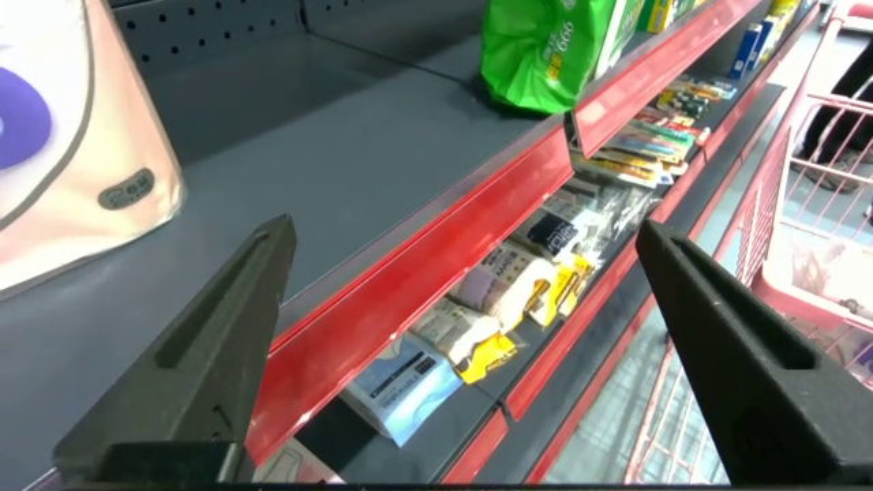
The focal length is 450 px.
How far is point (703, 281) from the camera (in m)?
0.100
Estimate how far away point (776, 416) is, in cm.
7.5
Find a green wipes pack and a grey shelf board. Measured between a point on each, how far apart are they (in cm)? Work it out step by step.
Green wipes pack: pixel (543, 34), depth ≈ 28.6 cm
Grey shelf board: pixel (325, 135), depth ≈ 30.4 cm
Offset across the image ≈ 15.7 cm
Depth offset = 30.4 - 28.6 = 1.8 cm
Straight-line distance = sqrt(offset across the image^2 + depth offset^2) = sqrt(15.7^2 + 1.8^2) = 15.8 cm
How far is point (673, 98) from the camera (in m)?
1.201
